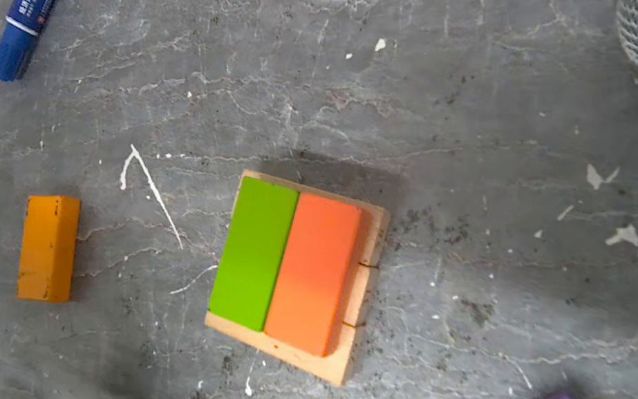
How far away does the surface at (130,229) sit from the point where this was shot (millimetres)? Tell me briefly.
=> Measured from the camera, the surface at (130,229) is 272 mm away.
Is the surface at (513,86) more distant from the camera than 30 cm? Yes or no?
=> no
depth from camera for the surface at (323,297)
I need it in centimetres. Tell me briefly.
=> Relative to the camera, the surface at (323,297) sits at a depth of 19.0 cm.
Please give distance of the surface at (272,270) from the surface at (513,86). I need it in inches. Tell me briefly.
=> The real-world distance between the surface at (272,270) and the surface at (513,86) is approximately 5.1 in.
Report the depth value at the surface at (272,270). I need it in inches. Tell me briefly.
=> The distance from the camera to the surface at (272,270) is 7.9 in.
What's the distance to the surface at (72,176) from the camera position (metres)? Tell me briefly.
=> In camera coordinates, the surface at (72,176) has a depth of 0.296 m.
